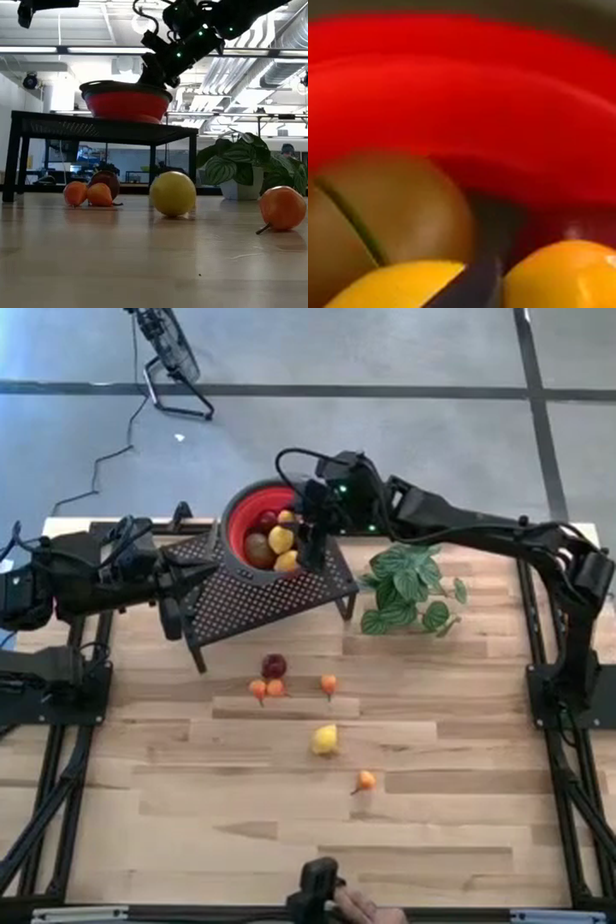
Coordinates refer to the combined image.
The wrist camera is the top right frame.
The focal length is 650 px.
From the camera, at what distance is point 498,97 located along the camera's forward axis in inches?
7.54

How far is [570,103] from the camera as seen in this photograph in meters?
0.191

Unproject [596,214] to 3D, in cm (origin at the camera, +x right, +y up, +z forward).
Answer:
(3.8, -1.7, 18.0)

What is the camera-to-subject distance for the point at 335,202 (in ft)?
0.531

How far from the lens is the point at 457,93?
0.623ft

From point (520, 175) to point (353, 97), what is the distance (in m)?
0.055

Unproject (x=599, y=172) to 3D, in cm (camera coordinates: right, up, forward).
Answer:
(4.1, -0.5, 19.1)

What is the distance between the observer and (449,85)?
0.619 feet

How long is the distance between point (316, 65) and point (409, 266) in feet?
0.210

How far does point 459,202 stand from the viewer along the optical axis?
176 mm

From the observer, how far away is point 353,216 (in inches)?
6.29

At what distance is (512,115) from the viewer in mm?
193

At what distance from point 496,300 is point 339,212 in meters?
0.080

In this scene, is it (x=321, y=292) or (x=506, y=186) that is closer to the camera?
(x=321, y=292)

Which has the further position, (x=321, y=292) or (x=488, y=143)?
(x=488, y=143)

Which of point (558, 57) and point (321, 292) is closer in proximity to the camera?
point (321, 292)

